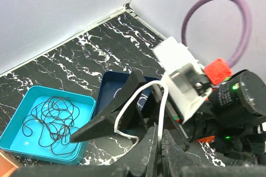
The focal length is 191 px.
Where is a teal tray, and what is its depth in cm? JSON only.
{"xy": [9, 131], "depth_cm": 46.9}
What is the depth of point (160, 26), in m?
0.817
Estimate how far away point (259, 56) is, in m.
0.621
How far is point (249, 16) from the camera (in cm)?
56.7
